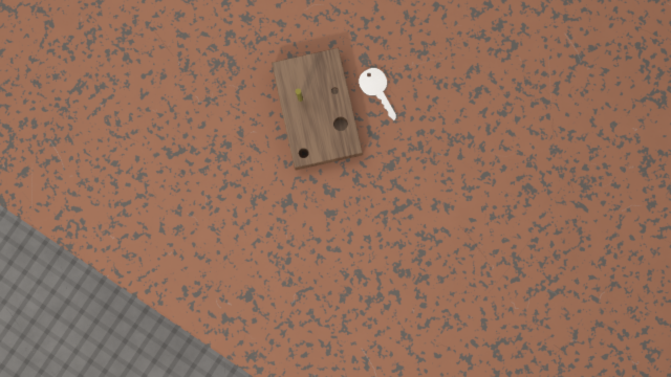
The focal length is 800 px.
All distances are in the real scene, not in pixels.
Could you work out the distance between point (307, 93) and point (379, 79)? about 0.06 m
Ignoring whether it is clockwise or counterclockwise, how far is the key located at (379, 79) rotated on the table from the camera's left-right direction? about 61°
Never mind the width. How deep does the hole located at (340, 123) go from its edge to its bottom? about 0.01 m
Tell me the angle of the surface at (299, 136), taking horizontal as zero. about 0°
